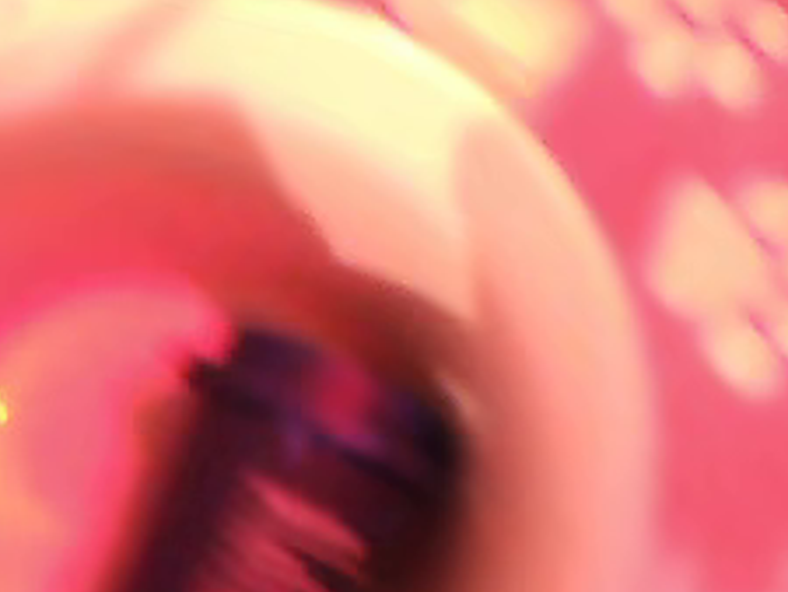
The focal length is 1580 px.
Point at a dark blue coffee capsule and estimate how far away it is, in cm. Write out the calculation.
Location: (313, 471)
Opposite edges: (156, 507), (398, 589)
Size in pixels = sqrt((398 - 156)**2 + (589 - 507)**2) = 256 px
Actual size ~ 3.1 cm
Depth = focal length * actual size / size in pixels = 1580 * 3.1 / 256 = 19.1 cm
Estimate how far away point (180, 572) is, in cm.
18.3
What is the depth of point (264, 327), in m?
0.193
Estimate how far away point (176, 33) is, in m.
0.156
